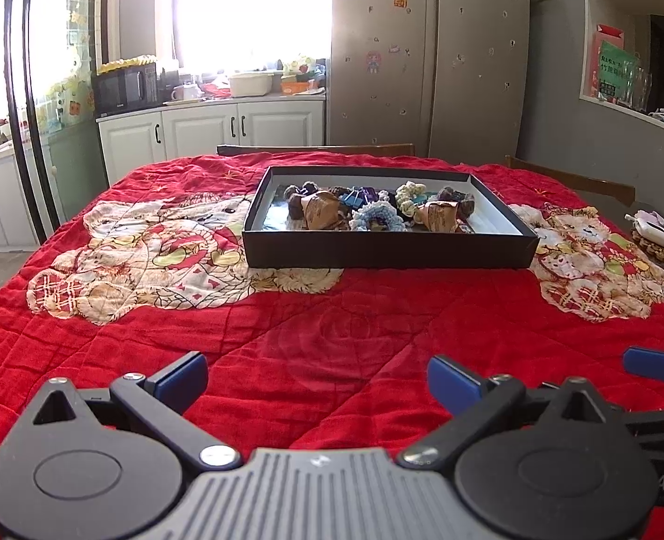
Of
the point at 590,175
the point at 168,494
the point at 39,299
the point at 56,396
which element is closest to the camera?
the point at 168,494

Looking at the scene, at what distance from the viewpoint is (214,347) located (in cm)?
25.3

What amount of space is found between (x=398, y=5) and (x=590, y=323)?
4.622 feet

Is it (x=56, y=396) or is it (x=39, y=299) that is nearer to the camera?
(x=56, y=396)

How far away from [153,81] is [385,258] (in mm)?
1879

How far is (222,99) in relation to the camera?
66.00 inches

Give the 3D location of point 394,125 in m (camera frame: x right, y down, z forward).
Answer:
(0.275, -0.628, 1.403)

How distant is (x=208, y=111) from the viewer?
1.651 m

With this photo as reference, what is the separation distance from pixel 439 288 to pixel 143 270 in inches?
12.06

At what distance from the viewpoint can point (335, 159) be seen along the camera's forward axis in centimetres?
63.3

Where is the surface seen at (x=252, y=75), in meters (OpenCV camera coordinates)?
(-0.423, -1.056, 1.648)

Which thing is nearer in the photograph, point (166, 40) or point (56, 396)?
point (56, 396)

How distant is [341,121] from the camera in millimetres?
1398

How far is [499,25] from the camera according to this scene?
113.1 cm

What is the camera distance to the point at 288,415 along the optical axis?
0.205m

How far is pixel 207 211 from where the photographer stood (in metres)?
0.455

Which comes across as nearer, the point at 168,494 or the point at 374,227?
the point at 168,494

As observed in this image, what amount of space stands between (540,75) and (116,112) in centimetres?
227.9

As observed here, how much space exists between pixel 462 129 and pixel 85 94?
85.62 inches

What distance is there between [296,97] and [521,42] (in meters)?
1.174

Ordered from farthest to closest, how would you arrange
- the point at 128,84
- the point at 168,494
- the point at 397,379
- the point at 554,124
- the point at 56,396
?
the point at 128,84
the point at 554,124
the point at 397,379
the point at 56,396
the point at 168,494

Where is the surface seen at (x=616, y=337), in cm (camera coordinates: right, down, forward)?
(28.4, 6.6, 25.6)

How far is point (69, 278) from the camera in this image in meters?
0.314
